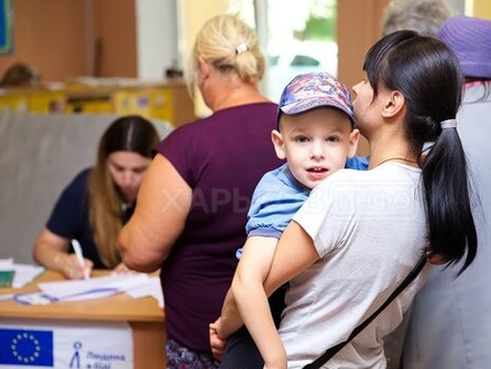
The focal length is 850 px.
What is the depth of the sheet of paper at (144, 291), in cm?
308.8
